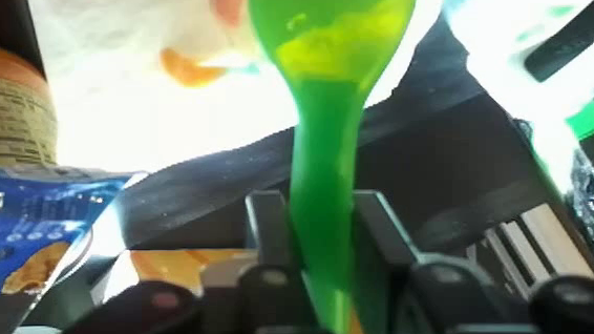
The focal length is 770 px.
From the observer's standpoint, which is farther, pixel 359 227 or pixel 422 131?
pixel 422 131

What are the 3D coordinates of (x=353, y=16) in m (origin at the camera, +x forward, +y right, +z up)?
(0.138, 0.010, 0.027)

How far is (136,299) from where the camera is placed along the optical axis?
0.383ft

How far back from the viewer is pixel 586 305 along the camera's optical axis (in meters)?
0.125

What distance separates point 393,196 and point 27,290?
32.3 cm

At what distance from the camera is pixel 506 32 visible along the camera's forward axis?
0.340 meters

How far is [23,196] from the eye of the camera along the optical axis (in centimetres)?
19.6

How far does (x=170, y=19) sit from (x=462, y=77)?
0.193 meters

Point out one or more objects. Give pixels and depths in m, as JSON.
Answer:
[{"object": "spoon", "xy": [331, 84], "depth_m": 0.144}]

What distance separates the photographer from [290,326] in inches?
4.28

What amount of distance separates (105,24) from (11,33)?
0.032 metres

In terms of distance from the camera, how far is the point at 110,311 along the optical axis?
0.114 m

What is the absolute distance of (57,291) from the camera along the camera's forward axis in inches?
17.28

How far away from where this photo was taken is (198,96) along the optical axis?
31.4 cm

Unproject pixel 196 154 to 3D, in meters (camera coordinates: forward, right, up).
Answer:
(0.357, -0.047, 0.006)

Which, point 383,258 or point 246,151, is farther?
point 246,151

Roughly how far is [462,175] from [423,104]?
0.132 meters

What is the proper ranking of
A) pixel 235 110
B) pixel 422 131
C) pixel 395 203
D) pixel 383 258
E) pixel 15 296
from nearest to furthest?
pixel 383 258, pixel 15 296, pixel 235 110, pixel 422 131, pixel 395 203
